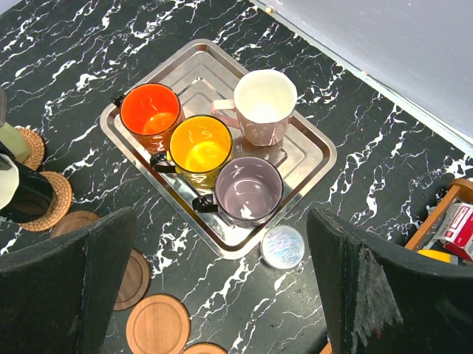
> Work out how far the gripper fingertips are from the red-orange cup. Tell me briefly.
The red-orange cup is 382 mm away.
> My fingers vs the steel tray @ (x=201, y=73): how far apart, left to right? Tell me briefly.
About 50 mm to the left, I think.
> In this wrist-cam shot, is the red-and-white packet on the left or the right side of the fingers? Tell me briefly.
I'd say right.
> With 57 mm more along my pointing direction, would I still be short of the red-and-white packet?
Yes
